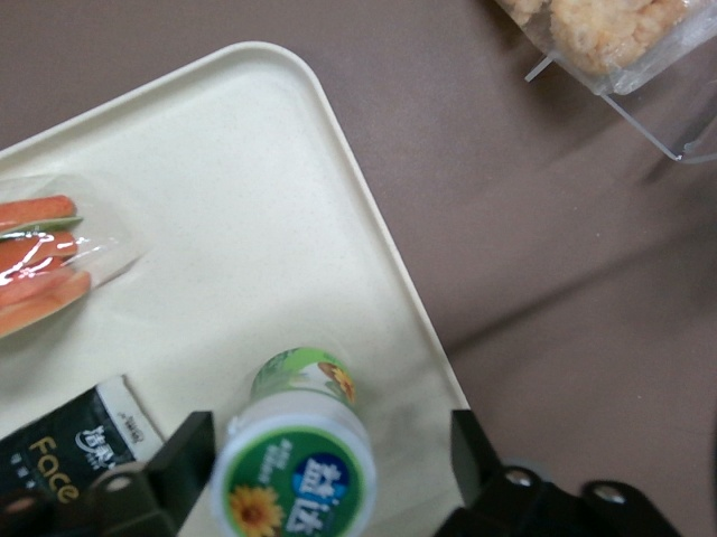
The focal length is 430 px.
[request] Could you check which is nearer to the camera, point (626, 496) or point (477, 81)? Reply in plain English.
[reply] Point (626, 496) and point (477, 81) differ in depth, and the closer of them is point (626, 496).
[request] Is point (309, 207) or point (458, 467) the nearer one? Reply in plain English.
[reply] Depth-wise, of point (309, 207) and point (458, 467), the nearer is point (458, 467).
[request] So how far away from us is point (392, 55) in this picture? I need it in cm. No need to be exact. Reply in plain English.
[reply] The z-distance from the camera to point (392, 55) is 22 centimetres.
